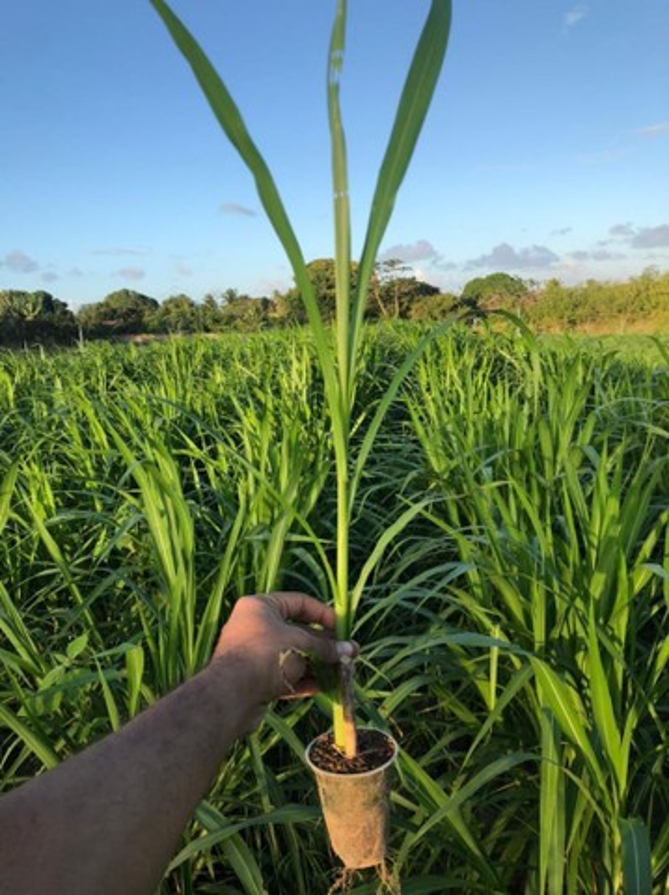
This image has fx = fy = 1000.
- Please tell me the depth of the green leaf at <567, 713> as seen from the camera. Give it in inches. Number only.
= 41.8
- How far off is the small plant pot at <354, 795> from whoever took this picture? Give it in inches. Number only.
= 33.6
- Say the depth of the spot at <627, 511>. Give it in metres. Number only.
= 1.223
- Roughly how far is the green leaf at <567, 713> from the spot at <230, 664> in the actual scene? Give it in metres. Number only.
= 0.401
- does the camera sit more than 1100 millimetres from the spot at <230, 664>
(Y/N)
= N
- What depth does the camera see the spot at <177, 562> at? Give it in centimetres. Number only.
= 131.7
